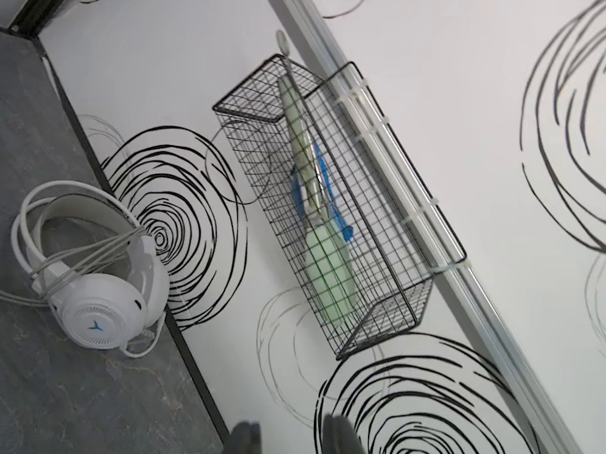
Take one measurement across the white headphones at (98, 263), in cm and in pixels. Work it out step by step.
Real span ≈ 14.7 cm
Endpoints: (48, 301), (143, 231)
Span in pixels = √((143 − 48)² + (301 − 231)²) = 118 px
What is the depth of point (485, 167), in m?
0.484
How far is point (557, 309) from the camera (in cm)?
46.5
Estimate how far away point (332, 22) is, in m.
0.552
